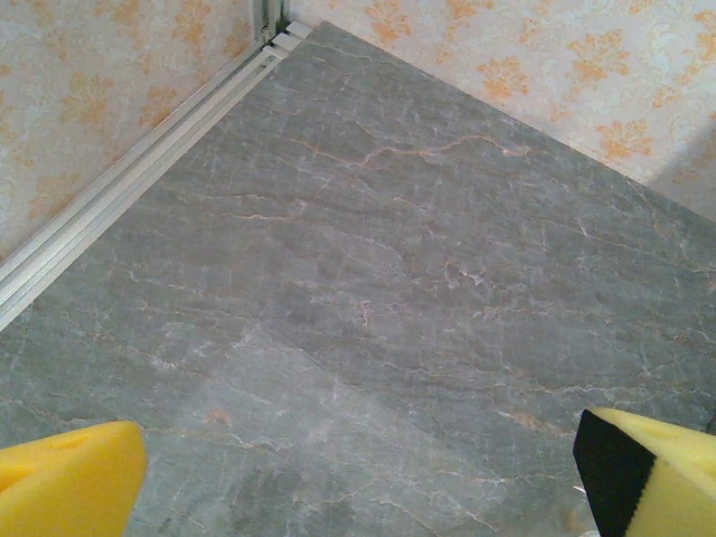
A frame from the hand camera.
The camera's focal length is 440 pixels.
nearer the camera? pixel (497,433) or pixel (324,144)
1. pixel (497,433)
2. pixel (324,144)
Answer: 1
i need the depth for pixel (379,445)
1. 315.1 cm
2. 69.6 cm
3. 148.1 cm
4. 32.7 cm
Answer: 4
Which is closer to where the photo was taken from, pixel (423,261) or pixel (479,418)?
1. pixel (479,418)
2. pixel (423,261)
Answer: 1
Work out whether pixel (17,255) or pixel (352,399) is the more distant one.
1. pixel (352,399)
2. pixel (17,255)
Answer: 2
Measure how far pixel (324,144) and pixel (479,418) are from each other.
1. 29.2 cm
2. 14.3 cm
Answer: 1
